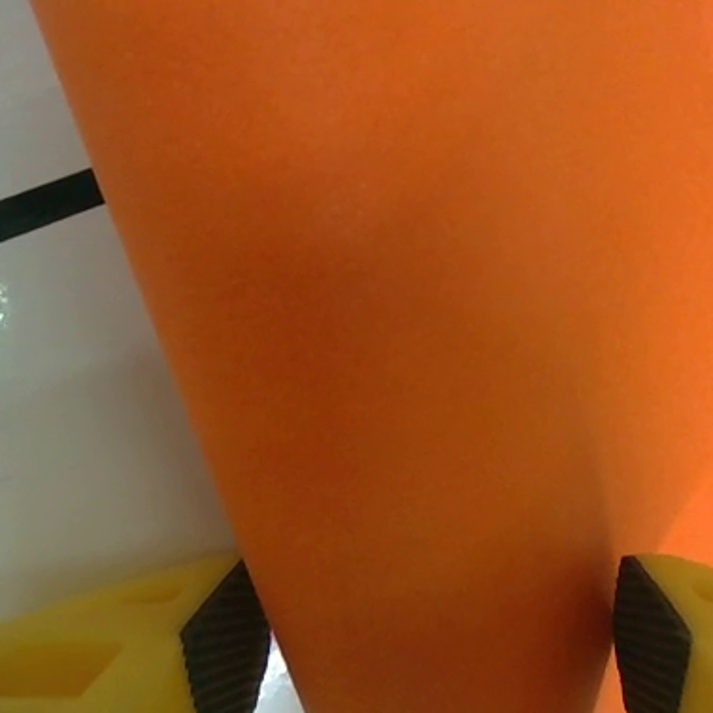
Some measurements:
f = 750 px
- Say the move that gets the fingers lined up with the orange sheet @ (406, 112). No need to be exact.
- 0 cm left, 6 cm up.
- Quick check: fingertips to the orange sheet, along the approach axis, how far? No need to be exact.
- 1 cm.
